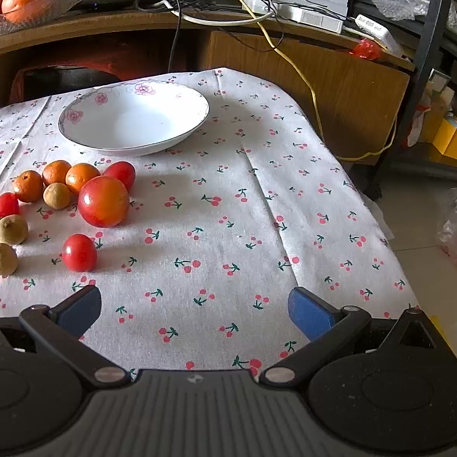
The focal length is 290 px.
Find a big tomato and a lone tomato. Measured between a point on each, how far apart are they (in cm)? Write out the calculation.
Big tomato: pixel (104, 201), depth ≈ 21.5 cm
Lone tomato: pixel (80, 253), depth ≈ 19.5 cm
Gap across the image ≈ 4.0 cm
Depth gap = 21.5 - 19.5 = 2.0 cm
Total distance = sqrt(gap across the image^2 + depth gap^2) = sqrt(4.0^2 + 2.0^2) = 4.5 cm
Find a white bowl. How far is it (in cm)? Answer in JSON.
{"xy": [134, 123], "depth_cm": 34.8}
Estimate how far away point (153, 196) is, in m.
0.27
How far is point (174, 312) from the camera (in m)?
0.19
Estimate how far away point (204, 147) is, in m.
0.32
